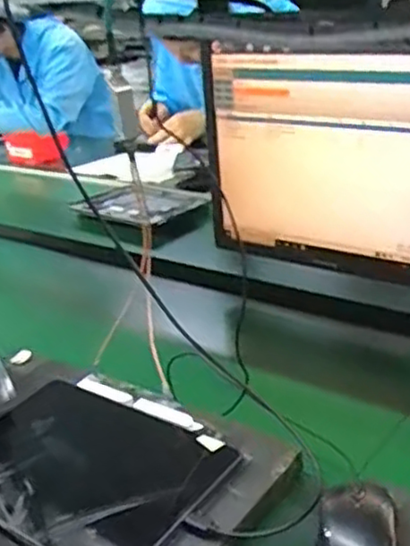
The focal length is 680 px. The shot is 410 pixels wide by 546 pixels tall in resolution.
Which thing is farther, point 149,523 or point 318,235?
point 318,235

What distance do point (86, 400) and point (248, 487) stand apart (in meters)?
0.206

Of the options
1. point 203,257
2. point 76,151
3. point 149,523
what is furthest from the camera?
point 76,151

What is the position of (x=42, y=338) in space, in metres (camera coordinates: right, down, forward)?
(-0.284, 0.116, 1.200)

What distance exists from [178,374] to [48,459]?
0.153 m

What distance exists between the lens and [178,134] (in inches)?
68.61

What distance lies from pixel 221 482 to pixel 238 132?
1.632 feet

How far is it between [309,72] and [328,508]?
537 mm

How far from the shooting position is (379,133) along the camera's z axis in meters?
0.815

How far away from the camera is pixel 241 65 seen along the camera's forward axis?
2.855 feet

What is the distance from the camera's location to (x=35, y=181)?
64.01 inches

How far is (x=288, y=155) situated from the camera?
0.889 meters

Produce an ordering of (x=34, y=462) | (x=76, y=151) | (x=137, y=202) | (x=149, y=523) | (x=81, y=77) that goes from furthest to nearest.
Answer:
(x=81, y=77)
(x=76, y=151)
(x=137, y=202)
(x=34, y=462)
(x=149, y=523)

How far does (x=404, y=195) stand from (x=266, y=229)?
20.0 centimetres

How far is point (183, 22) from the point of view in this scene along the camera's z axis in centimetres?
54.1

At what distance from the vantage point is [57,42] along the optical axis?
202.2 centimetres

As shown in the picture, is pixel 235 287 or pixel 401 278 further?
pixel 235 287

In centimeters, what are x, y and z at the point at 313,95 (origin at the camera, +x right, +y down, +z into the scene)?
(13.5, -21.9, 85.2)

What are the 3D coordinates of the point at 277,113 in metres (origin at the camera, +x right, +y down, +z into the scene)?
(0.092, -0.202, 0.875)

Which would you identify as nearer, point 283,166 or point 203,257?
point 283,166

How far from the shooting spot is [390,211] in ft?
2.710

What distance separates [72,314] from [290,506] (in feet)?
2.213

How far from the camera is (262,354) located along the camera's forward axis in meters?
0.990
